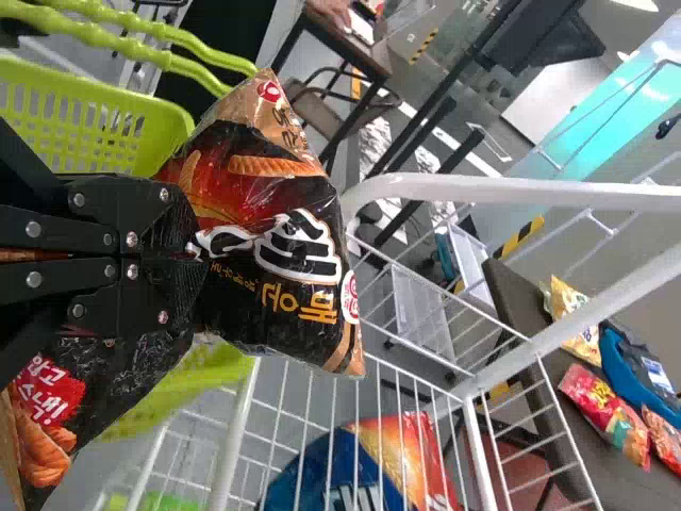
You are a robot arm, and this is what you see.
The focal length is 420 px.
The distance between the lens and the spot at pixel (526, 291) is 135.8 cm.
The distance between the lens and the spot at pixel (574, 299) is 130.4 cm.
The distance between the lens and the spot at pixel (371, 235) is 257.8 cm.
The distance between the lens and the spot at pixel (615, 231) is 152.0 cm.
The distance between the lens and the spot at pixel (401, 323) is 203.2 cm.
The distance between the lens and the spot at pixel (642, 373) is 127.7 cm.
